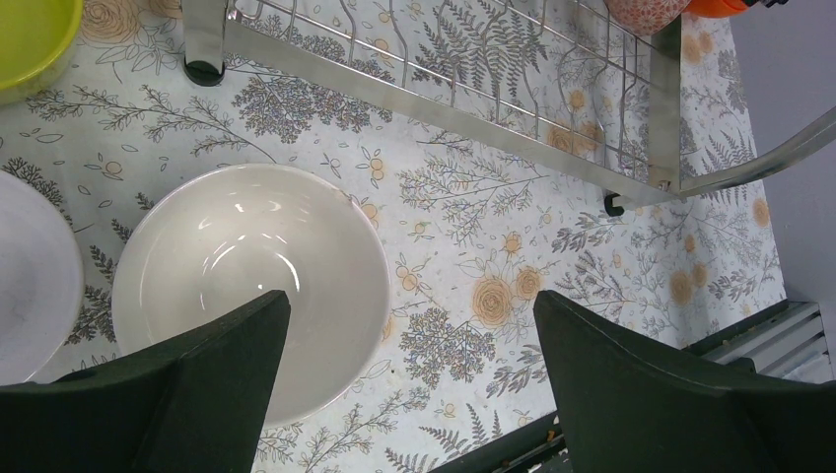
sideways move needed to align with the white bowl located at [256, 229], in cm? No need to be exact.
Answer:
9 centimetres to the left, more or less.
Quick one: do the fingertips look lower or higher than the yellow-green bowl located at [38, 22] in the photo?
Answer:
In the photo, the fingertips appear lower than the yellow-green bowl located at [38, 22].
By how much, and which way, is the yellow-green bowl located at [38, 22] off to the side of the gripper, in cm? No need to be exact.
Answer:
Just about 20 centimetres to the left.
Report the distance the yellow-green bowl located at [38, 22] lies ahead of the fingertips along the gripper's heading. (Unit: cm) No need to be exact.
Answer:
The yellow-green bowl located at [38, 22]: 15 centimetres.
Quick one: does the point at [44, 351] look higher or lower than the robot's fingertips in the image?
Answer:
In the image, the point at [44, 351] appears lower than the robot's fingertips.
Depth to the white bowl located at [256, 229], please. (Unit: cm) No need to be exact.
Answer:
It's roughly 25 centimetres from the lens.
